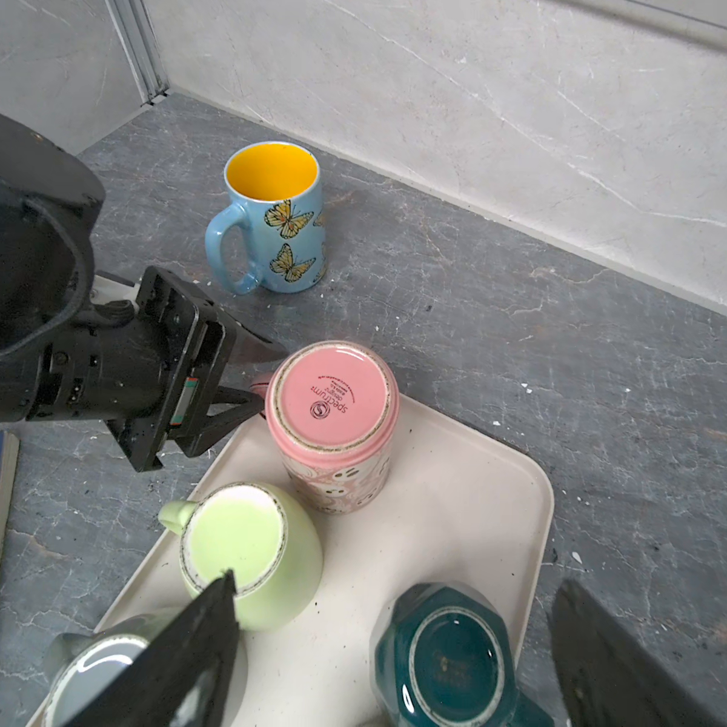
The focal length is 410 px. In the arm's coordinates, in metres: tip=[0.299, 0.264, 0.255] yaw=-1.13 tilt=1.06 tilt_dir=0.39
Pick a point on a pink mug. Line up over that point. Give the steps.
Pink mug: pixel (332, 410)
Spot straight below the gripper: (371, 639)
Gap right in the picture ≈ -0.033 m
Gap up in the picture ≈ 0.108 m
Picture right, in the arm's axes = (cos(yaw), sin(yaw)) = (cos(-1.13), sin(-1.13)) = (0.427, -0.904)
Picture up, in the arm's axes = (-sin(yaw), cos(yaw)) = (0.904, 0.427)
Move = gap right × picture right + gap up × picture up = -0.033 × (0.427, -0.904) + 0.108 × (0.904, 0.427) = (0.084, 0.076) m
New position = tip + move = (0.299, 0.264) + (0.084, 0.076) = (0.383, 0.340) m
Length of the move = √(0.084² + 0.076²) = 0.113 m
Already lined up (within 0.02 m)? 0.113 ≥ 0.02, so no
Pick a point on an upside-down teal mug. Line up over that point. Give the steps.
Upside-down teal mug: pixel (444, 661)
Spot straight below the gripper: (371, 639)
Gap right in the picture ≈ 0.033 m
Gap up in the picture ≈ -0.011 m
Picture right, in the arm's axes = (cos(yaw), sin(yaw)) = (cos(-1.13), sin(-1.13)) = (0.427, -0.904)
Picture up, in the arm's axes = (-sin(yaw), cos(yaw)) = (0.904, 0.427)
Move = gap right × picture right + gap up × picture up = 0.033 × (0.427, -0.904) + (-0.011) × (0.904, 0.427) = (0.004, -0.035) m
New position = tip + move = (0.299, 0.264) + (0.004, -0.035) = (0.303, 0.229) m
Length of the move = √(0.004² + (-0.035)²) = 0.035 m
Already lined up (within 0.02 m)? 0.035 ≥ 0.02, so no
